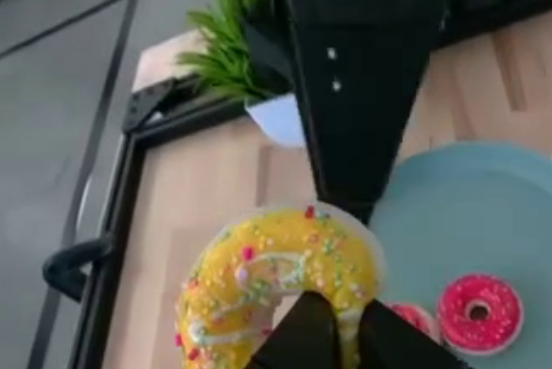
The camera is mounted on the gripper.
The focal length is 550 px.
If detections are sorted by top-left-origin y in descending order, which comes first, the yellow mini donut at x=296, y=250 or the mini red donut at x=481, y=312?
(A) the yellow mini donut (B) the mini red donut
B
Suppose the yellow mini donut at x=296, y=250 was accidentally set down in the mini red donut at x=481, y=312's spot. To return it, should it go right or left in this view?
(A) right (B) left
B
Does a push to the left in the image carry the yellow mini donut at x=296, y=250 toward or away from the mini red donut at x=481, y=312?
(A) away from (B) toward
A
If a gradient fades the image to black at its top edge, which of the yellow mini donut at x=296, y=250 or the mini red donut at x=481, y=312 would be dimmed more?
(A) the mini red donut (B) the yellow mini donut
B
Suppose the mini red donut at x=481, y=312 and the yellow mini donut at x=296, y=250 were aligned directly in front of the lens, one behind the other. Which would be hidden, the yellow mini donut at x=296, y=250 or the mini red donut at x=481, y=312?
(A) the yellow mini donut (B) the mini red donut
B
